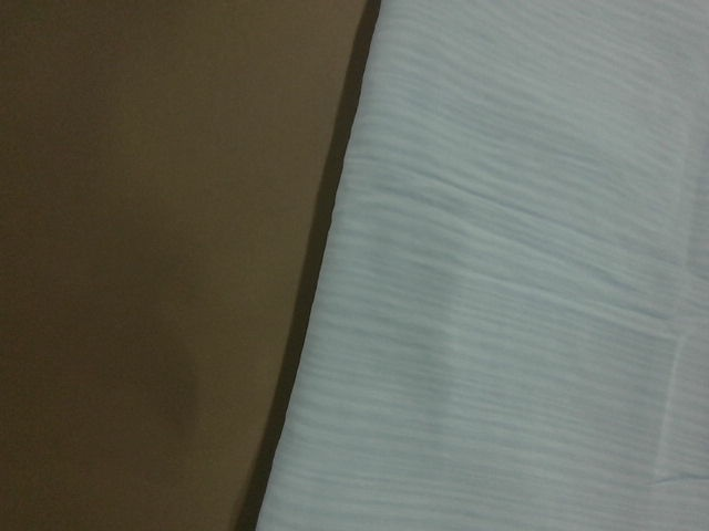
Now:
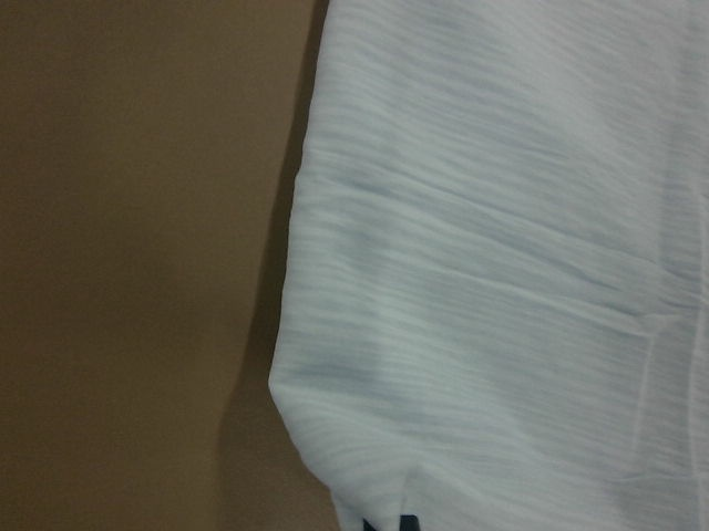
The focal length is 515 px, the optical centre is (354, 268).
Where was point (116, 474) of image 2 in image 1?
[174, 508]
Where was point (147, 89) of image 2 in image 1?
[211, 121]
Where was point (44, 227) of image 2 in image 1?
[109, 259]
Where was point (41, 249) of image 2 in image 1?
[105, 281]
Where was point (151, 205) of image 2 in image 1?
[213, 237]
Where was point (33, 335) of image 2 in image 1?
[96, 368]
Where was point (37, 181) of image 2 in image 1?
[102, 214]
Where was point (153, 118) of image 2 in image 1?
[216, 151]
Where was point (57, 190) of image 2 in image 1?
[121, 223]
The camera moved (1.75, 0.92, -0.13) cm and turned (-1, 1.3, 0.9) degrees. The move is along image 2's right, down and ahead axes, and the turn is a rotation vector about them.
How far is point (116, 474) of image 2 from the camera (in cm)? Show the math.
In image 1: (174, 508)
Lens distortion: small
Without the rotation = (174, 508) rotated by (1, -1.3, -0.9) degrees = (166, 502)
Shift in x = 166 - 116 = 50 px
Pixels from centre = 166 - 354 = -188 px
Depth = (focal length · move right - pixels from centre · move ahead) / shift = (515 · 1.75 - (-188) · (-0.13)) / 50 = (901.25 - 24.44) / 50 = 876.81 / 50 = 17.5 cm
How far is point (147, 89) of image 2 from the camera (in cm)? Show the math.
In image 1: (211, 121)
Lens distortion: small
Without the rotation = (211, 121) rotated by (1, -1.3, -0.9) degrees = (195, 113)
Shift in x = 195 - 147 = 48 px
Pixels from centre = 195 - 354 = -159 px
Depth = (focal length · move right - pixels from centre · move ahead) / shift = (515 · 1.75 - (-159) · (-0.13)) / 48 = (901.25 - 20.67) / 48 = 880.58 / 48 = 18.3 cm
